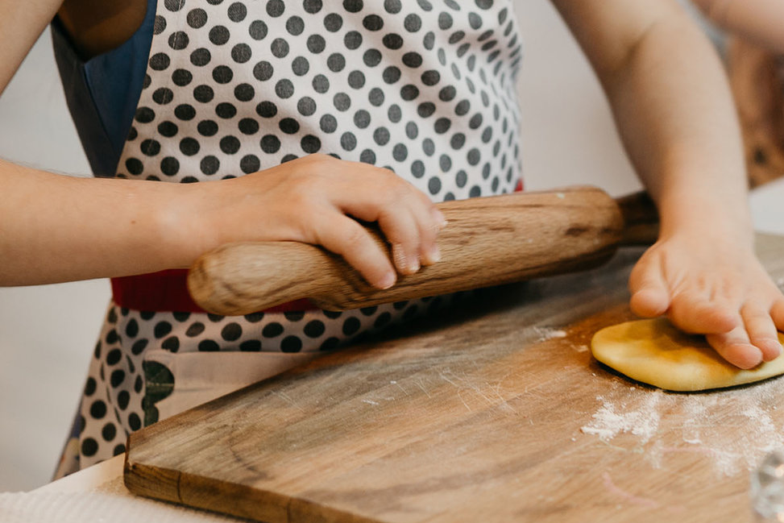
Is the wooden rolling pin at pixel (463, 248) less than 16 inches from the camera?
no
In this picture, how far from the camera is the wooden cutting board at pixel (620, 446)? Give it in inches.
32.0
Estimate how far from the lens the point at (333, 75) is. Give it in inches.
37.0
